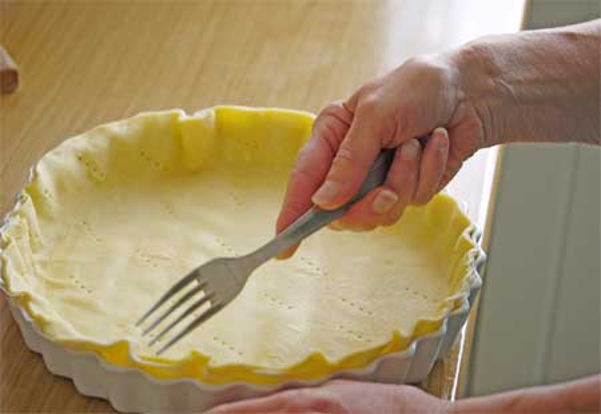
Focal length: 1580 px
* **the fork near (x=241, y=267) camera range:** 87.5 cm
